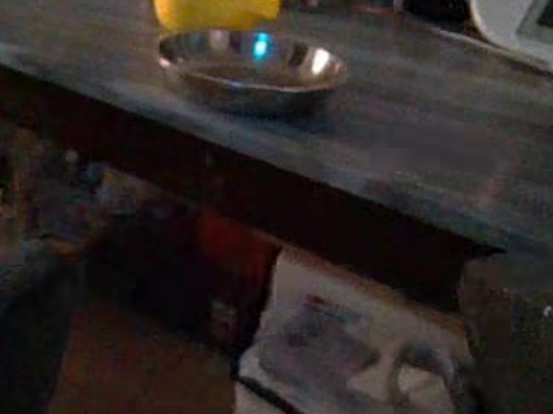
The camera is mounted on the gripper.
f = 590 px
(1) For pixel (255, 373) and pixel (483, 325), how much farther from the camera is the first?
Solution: 73.6 cm.
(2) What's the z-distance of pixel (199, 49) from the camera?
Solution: I'd say 50.0 cm.
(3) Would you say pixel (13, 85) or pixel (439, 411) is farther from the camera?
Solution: Pixel (439, 411) is further.
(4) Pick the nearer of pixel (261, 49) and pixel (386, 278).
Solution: pixel (386, 278)
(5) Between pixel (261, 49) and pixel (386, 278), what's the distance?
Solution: Close to 23.0 cm.
